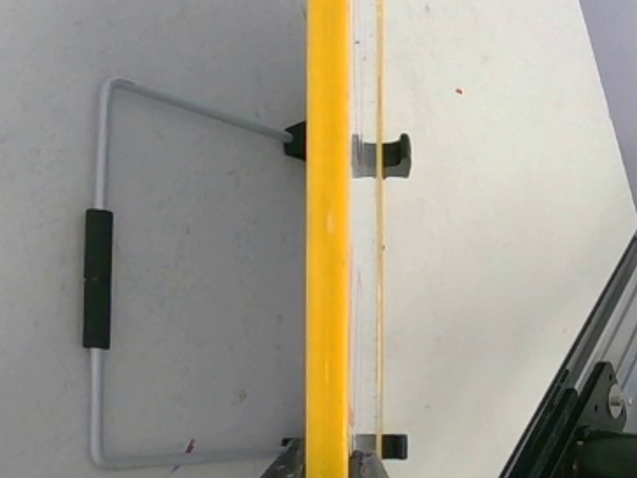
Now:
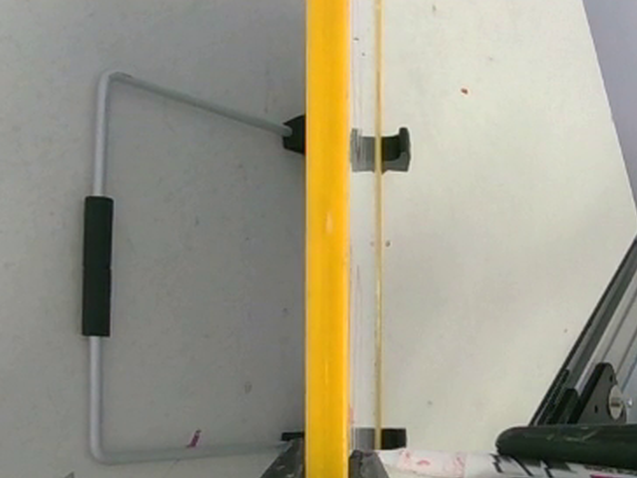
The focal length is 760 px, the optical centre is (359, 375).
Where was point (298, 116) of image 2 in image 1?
[299, 122]
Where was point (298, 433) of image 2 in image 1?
[297, 436]
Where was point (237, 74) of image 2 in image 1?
[227, 80]
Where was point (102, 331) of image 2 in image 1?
[102, 343]
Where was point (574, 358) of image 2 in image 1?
[574, 356]
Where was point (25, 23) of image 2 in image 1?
[9, 33]
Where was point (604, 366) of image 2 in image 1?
[604, 365]
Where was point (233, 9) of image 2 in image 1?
[222, 14]
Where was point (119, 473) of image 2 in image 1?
out of view
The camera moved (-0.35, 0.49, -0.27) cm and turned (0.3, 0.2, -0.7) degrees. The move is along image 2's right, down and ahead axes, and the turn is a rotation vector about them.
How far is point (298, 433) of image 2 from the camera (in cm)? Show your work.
Match in image 1: (297, 436)
Lens distortion: small
With the camera's turn undone = (297, 436) rotated by (-0.3, -0.2, 0.7) degrees = (294, 439)
Disparity in y = 439 − 433 = 6 px, too small to triangulate
Depth ≈ 37.4 cm
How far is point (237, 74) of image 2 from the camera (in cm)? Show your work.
Match in image 1: (227, 80)
Lens distortion: small
With the camera's turn undone = (227, 80) rotated by (-0.3, -0.2, 0.7) degrees = (228, 83)
Disparity in x = 228 − 237 = -9 px, too small to triangulate
Depth ≈ 34.4 cm
